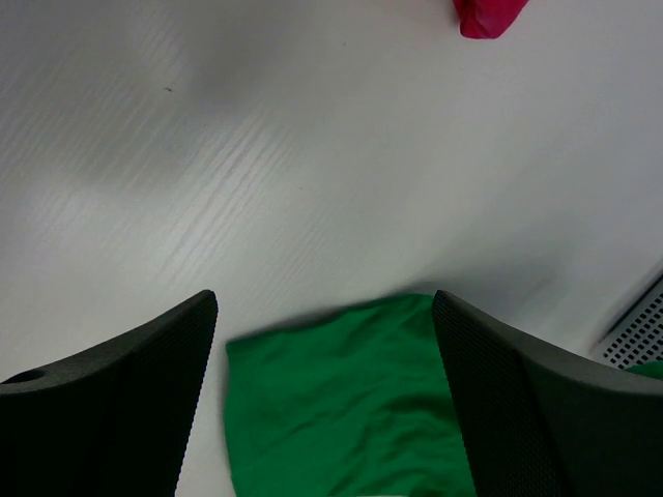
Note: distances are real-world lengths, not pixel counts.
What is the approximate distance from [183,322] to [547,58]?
0.27m

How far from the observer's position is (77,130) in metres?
0.16

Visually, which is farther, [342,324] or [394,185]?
[342,324]

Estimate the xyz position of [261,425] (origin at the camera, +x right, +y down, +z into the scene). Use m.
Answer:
(-0.055, 0.135, 0.313)

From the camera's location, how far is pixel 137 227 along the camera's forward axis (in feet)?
0.62

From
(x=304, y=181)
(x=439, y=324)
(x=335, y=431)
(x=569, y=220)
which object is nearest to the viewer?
(x=439, y=324)

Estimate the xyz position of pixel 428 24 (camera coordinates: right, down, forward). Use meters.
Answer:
(0.049, -0.116, 0.207)

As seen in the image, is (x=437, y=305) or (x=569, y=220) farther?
(x=569, y=220)

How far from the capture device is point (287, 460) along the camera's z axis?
34.9cm

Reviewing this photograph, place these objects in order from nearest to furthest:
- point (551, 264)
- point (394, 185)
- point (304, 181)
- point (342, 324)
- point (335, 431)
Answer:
point (304, 181) → point (394, 185) → point (342, 324) → point (335, 431) → point (551, 264)

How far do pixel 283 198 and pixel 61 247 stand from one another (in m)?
0.11

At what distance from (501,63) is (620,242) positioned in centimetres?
35.4

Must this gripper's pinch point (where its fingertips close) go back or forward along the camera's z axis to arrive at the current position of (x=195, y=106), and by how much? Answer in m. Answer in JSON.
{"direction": "forward", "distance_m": 0.025}

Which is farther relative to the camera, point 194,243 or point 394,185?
point 394,185

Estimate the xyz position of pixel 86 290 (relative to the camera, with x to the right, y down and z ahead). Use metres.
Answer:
(-0.119, 0.019, 0.194)

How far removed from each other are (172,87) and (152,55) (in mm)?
14

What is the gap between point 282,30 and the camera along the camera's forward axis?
0.17m

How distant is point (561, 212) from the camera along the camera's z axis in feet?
1.23

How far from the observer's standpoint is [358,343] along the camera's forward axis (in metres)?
0.32

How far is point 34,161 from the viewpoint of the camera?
0.16m

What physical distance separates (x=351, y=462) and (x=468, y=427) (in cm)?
30.9

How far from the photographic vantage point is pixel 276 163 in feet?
0.68

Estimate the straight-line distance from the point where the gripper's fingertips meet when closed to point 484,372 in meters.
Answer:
0.06

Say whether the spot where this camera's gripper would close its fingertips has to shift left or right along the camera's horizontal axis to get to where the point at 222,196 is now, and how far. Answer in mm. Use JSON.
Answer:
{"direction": "left", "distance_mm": 52}

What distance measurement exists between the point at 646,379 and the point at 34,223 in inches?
8.15

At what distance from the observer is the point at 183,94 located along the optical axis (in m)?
0.17

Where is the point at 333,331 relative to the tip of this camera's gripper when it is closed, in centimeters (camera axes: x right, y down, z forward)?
(0.4, 4.1, 14.9)
